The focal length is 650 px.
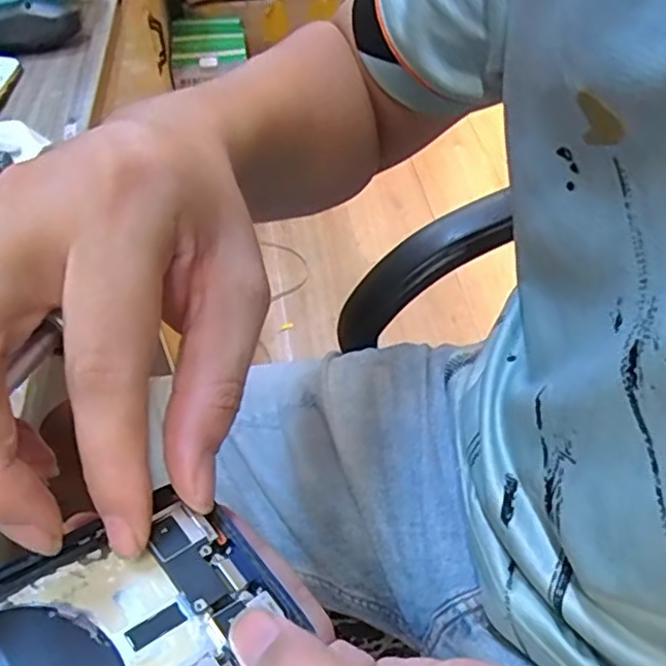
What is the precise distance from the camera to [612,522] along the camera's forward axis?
0.28m

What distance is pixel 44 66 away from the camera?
52.8cm

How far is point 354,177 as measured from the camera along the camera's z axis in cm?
42.9

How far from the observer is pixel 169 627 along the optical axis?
16.9 cm

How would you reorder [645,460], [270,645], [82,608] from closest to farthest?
[270,645] < [82,608] < [645,460]

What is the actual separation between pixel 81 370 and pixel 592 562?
0.25 m

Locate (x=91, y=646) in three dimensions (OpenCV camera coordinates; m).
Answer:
(-0.064, 0.084, 0.161)

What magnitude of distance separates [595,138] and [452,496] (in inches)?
9.40

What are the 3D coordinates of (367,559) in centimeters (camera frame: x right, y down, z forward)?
(2.4, 16.1, 44.6)

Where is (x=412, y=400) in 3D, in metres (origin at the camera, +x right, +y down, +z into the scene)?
(0.057, 0.052, 0.481)

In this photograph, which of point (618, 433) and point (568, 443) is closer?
point (618, 433)

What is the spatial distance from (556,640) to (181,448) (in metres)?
0.26

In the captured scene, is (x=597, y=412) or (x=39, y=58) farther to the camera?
(x=39, y=58)

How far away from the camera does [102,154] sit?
0.17 m

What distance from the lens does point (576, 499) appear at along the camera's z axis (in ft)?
1.01

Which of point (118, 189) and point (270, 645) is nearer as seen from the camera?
point (270, 645)

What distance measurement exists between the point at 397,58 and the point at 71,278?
261 millimetres

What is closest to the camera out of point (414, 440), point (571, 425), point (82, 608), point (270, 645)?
point (270, 645)

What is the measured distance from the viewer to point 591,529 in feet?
0.97

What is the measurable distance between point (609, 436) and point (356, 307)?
0.32 meters

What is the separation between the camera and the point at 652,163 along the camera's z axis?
26.3cm

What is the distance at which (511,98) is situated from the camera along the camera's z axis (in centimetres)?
32.5

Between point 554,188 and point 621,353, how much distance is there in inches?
3.40
